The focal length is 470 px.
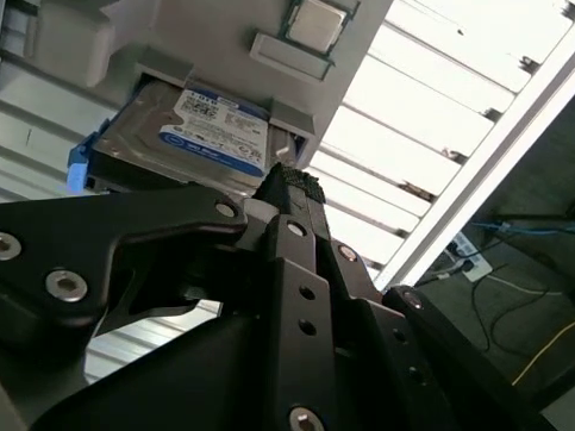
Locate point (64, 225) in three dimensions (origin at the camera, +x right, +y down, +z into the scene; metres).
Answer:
(-0.039, 0.002, 0.080)

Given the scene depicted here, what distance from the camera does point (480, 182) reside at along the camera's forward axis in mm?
395

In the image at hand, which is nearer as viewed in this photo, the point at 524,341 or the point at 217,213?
the point at 217,213

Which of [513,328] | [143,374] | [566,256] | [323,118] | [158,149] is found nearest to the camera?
[143,374]

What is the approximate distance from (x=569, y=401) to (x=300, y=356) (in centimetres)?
200.7

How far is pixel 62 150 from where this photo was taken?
37.5 centimetres

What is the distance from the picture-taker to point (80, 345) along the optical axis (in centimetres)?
6.9

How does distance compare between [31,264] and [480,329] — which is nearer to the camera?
[31,264]

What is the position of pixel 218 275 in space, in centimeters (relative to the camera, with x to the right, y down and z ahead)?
(-1.6, 1.4, 10.9)

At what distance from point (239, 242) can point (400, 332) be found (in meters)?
0.04

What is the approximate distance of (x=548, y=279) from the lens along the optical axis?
1.47 m

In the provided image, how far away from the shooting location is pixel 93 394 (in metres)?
0.06

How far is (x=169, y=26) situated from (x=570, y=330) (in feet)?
5.61

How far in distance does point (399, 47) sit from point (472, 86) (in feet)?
0.21

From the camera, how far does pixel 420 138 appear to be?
374mm

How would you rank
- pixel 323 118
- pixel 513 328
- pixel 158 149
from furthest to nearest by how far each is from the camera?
pixel 513 328, pixel 323 118, pixel 158 149

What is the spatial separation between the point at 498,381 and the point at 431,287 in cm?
149.1

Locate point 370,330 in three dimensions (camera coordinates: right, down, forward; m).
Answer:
(0.016, 0.023, 0.094)

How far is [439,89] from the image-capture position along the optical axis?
35.5 cm

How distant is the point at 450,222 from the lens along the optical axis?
1.354 feet

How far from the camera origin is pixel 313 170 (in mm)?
388

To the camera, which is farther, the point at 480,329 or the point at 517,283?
the point at 480,329

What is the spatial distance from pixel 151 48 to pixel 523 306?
1546mm
